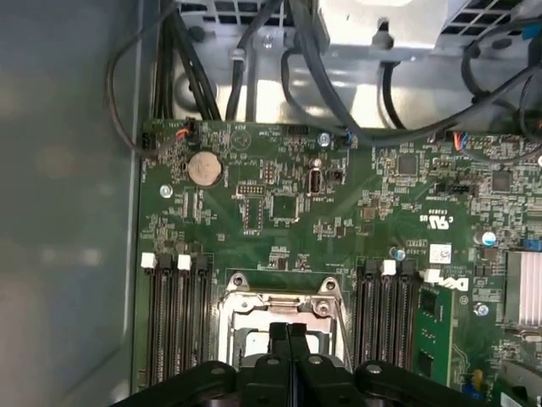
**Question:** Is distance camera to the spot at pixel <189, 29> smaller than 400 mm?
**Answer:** Yes.

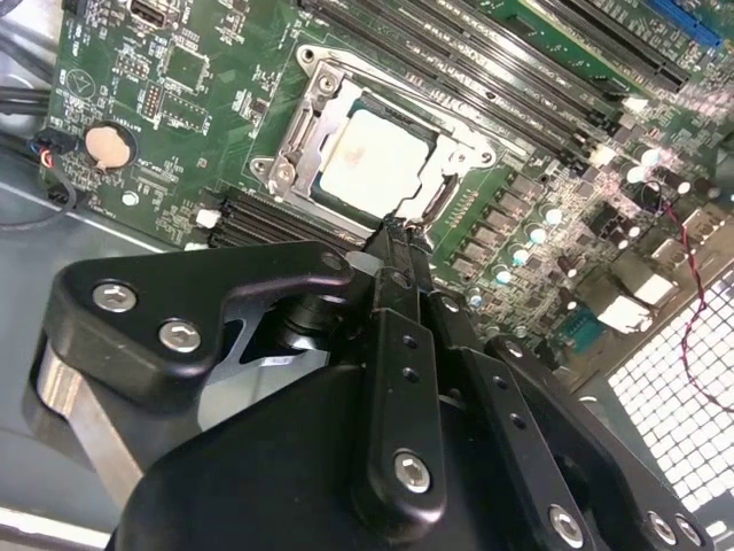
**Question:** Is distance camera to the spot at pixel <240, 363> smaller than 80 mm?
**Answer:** No.

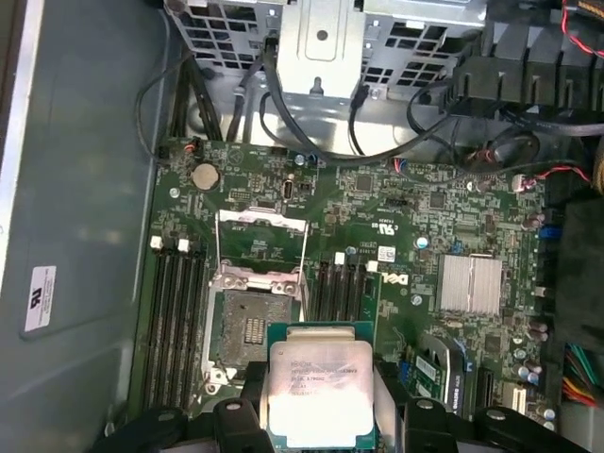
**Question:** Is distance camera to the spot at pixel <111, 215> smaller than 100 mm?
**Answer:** No.

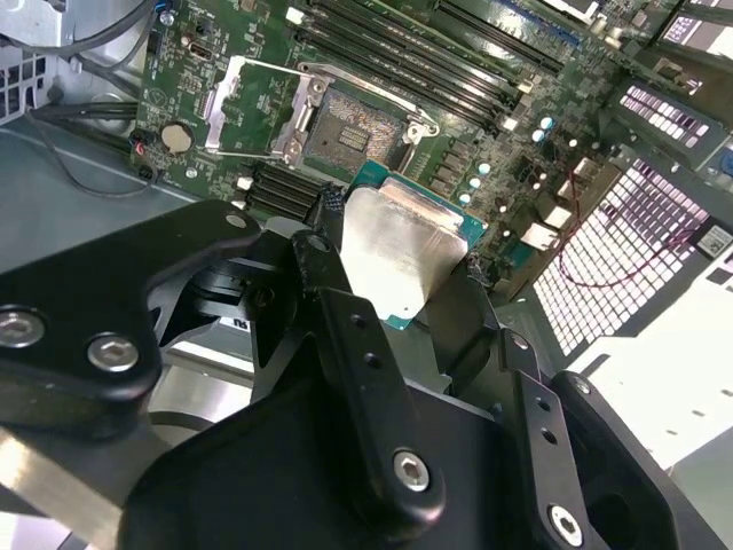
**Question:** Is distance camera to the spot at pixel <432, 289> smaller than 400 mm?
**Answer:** Yes.

